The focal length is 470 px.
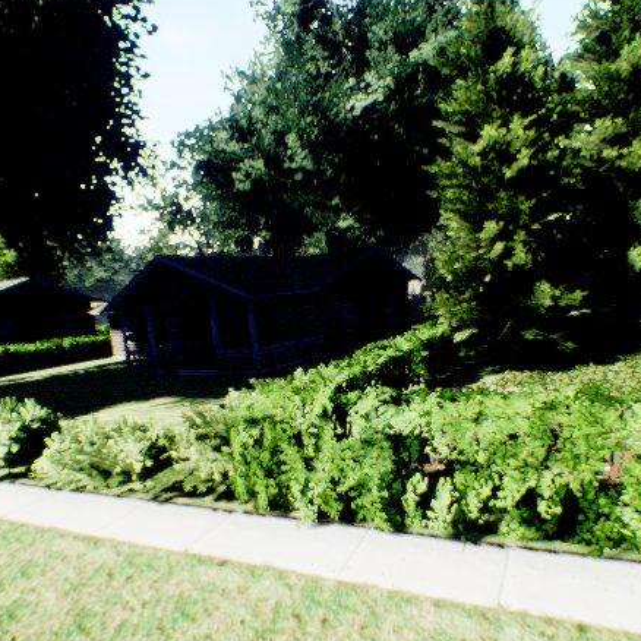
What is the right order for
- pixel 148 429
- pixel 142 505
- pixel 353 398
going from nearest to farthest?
pixel 353 398 < pixel 142 505 < pixel 148 429

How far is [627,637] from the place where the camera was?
3644 mm

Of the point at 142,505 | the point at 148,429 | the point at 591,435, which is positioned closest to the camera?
the point at 591,435

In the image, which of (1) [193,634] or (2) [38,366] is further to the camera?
(2) [38,366]

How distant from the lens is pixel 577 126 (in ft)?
110

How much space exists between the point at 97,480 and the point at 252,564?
461 cm

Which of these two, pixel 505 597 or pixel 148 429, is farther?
pixel 148 429

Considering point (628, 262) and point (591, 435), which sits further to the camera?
point (628, 262)

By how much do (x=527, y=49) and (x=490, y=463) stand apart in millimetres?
14518

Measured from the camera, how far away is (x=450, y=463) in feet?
20.9

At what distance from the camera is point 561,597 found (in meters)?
4.25

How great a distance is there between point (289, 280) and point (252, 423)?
17530 mm

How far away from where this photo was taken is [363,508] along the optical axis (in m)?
6.16

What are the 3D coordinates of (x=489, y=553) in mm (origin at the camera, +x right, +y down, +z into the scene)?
(1982, 2739, 5130)

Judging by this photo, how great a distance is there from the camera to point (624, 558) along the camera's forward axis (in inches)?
186

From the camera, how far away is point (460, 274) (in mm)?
16312

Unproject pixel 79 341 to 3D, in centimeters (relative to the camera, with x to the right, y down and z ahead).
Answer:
(-1841, 185, 3720)

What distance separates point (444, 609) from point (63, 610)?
4.14 metres

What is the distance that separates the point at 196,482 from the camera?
784 cm

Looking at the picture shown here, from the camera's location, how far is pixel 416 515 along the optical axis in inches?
248

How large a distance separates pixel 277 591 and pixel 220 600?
2.03 feet

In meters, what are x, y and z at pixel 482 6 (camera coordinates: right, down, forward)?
(4.86, -9.23, 14.62)

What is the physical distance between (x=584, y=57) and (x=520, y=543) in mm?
37339
